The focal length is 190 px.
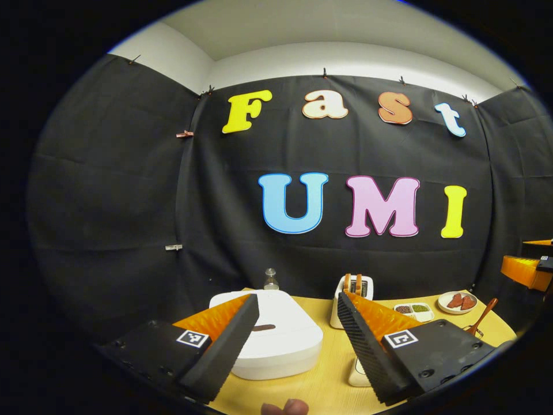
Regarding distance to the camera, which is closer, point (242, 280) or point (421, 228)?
point (421, 228)

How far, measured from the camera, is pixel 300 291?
2.709 ft

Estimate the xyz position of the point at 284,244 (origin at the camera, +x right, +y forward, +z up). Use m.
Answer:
(0.037, 0.847, -0.198)

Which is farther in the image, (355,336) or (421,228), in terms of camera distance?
(421,228)

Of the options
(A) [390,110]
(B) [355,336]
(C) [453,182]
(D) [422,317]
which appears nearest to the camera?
(B) [355,336]

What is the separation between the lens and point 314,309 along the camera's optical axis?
661mm

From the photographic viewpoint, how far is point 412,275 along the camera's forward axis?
661 millimetres

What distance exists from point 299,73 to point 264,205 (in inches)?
36.67

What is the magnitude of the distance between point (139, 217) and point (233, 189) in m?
0.528

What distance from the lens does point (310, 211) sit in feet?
2.671

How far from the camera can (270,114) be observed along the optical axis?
86.8 centimetres

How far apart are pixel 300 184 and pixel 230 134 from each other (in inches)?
20.20

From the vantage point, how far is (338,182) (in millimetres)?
780

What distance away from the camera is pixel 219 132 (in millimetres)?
948

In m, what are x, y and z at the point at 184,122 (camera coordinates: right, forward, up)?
(-0.601, 0.958, 0.610)

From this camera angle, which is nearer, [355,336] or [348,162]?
[355,336]

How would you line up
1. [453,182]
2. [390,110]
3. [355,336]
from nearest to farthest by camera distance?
[355,336], [453,182], [390,110]

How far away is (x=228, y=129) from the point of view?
93.2 centimetres

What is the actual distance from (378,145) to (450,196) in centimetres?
46.5

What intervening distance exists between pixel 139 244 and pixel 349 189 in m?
1.069

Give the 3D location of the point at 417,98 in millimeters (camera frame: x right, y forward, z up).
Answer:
(751, 612, 702)

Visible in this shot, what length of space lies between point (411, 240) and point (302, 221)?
0.534 m

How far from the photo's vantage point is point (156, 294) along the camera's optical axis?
0.754 m
